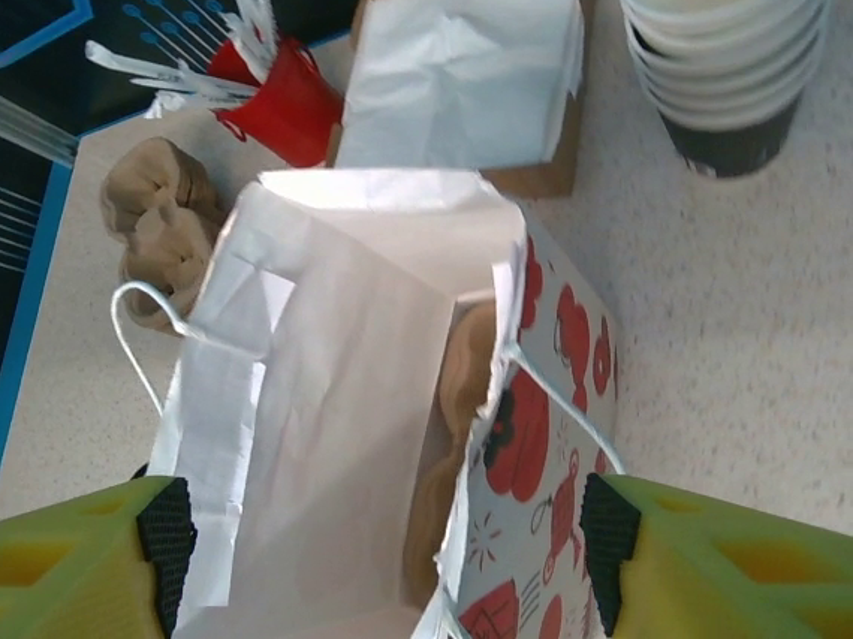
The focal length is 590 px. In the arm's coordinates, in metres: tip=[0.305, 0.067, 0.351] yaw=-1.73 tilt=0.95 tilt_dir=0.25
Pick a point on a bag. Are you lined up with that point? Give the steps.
Bag: pixel (346, 271)
Where the gripper would land, going straight down: (650, 516)
Error right in the image ≈ -0.114 m
Error up in the image ≈ 0.128 m
Image right, in the arm's axes = (cos(yaw), sin(yaw)) = (cos(-1.73), sin(-1.73)) = (-0.159, -0.987)
Image up, in the arm's axes = (-sin(yaw), cos(yaw)) = (0.987, -0.159)
Move = error right × image right + error up × image up = -0.114 × (-0.159, -0.987) + 0.128 × (0.987, -0.159) = (0.144, 0.092) m
Target = tip + move = (0.305, 0.067) + (0.144, 0.092) = (0.449, 0.159) m
Distance to move = √(0.144² + 0.092²) = 0.171 m
Lined up (within 0.02 m)? 0.171 ≥ 0.02, so no
